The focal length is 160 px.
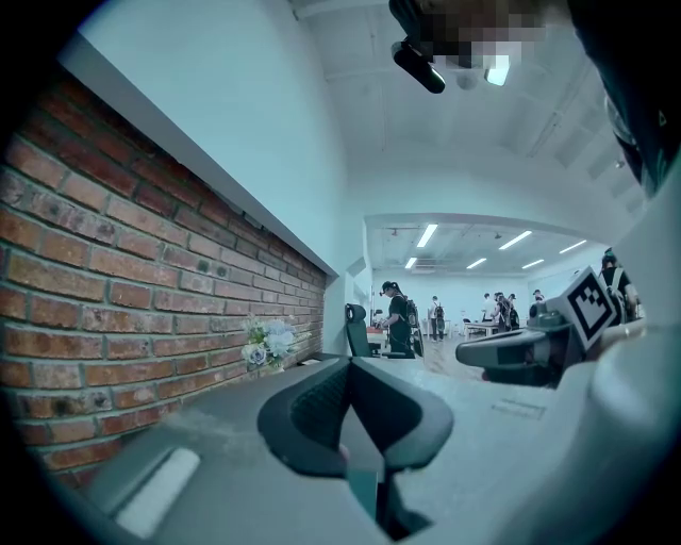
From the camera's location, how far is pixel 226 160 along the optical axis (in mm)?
302

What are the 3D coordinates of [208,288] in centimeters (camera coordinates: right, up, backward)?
(-41.5, -4.5, -40.9)

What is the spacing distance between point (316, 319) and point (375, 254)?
13.229 ft

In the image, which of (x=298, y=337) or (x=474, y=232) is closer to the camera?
(x=298, y=337)

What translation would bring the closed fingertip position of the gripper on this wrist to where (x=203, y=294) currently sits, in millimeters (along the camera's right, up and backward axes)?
(-426, -6, -282)

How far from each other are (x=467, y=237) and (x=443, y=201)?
10.579 feet

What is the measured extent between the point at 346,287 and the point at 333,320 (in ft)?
1.050

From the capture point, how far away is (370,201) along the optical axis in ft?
5.330

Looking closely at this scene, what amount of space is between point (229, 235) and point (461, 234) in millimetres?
4711

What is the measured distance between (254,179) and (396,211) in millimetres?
1432

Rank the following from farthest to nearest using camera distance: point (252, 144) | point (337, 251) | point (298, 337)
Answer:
1. point (337, 251)
2. point (298, 337)
3. point (252, 144)

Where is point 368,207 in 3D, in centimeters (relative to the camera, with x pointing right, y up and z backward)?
(27.4, 71.6, -161.4)

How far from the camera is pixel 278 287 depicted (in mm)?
775

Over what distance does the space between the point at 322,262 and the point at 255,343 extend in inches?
28.16

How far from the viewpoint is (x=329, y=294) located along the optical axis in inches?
56.31

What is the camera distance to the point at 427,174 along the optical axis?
60.99 inches

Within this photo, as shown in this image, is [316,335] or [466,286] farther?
[466,286]

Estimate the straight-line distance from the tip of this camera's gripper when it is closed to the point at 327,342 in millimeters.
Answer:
1350

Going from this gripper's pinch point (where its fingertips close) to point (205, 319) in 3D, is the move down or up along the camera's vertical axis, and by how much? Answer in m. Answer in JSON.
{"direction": "down", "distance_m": 0.085}

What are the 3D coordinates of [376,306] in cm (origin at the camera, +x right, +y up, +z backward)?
(112.2, -106.5, -528.3)

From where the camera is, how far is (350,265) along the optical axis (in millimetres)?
1446

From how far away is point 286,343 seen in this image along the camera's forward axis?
45.3 cm

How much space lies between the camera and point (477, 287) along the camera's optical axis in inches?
188.64

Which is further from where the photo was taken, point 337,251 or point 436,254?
point 436,254

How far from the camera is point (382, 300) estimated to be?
5.278 meters

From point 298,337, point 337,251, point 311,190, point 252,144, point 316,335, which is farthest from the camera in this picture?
point 337,251

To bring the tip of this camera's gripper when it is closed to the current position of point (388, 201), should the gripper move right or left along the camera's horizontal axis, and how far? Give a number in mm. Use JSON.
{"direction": "right", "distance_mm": 479}
